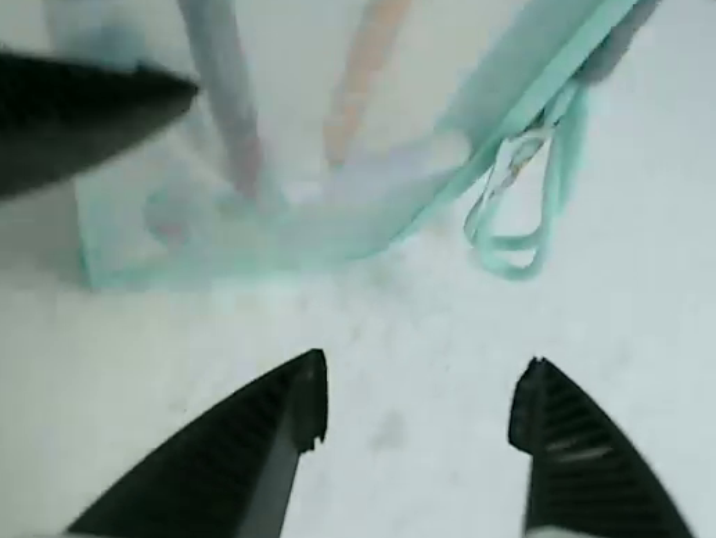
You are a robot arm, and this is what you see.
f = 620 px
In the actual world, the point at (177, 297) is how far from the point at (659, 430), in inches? Looks like 9.0 in.
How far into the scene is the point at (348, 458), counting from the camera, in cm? Maybe 25.0 cm.
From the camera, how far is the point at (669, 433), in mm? The camera is 297 mm from the point at (669, 433).
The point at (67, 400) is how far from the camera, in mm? It's 225 mm away.
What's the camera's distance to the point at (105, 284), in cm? Approximately 23.8 cm.
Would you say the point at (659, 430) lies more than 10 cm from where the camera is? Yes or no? Yes.
